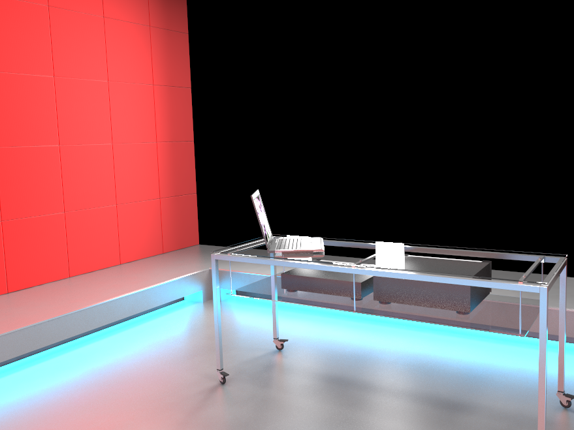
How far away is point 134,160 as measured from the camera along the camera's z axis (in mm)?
4890

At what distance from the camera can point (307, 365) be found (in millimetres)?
3180

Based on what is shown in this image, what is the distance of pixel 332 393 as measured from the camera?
9.25 feet

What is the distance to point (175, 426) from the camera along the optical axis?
255 centimetres

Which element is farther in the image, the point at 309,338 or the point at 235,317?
the point at 235,317

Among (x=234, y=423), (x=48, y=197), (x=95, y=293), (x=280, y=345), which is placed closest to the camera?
(x=234, y=423)

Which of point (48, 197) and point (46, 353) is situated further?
point (48, 197)

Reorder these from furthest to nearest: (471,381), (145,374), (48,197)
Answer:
1. (48,197)
2. (145,374)
3. (471,381)

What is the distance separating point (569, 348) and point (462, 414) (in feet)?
3.63

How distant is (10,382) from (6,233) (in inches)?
48.5

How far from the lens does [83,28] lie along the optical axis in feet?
14.4

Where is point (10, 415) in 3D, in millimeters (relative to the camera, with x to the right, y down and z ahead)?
(-1287, 935, 2697)

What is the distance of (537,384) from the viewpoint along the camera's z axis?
9.35ft

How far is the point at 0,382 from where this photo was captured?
309cm

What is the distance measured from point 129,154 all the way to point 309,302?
2.74 metres

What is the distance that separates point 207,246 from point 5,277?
77.3 inches

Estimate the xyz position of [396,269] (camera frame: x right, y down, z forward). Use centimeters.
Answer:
(45, 22, 238)

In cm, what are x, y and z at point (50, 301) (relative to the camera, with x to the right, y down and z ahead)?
(-152, 56, 372)

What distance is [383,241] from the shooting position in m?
4.59

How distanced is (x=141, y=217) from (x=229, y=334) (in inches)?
66.9

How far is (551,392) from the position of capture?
2.76 meters

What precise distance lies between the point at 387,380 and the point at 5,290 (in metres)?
2.65
